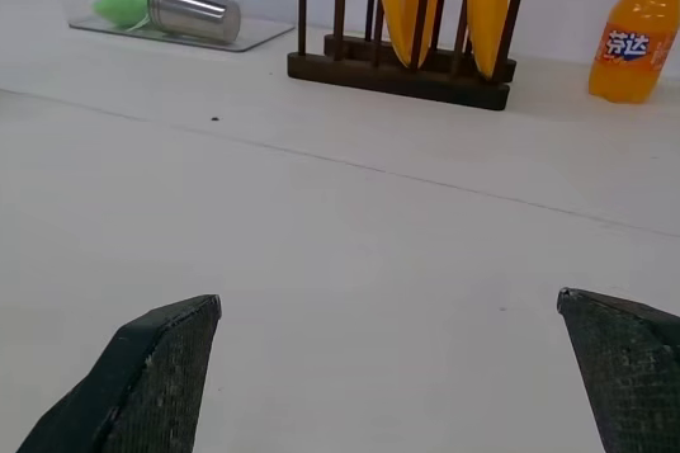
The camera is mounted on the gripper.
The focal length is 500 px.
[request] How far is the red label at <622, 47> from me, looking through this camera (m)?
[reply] approx. 0.437 m
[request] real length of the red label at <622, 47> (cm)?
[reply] approx. 5.5 cm
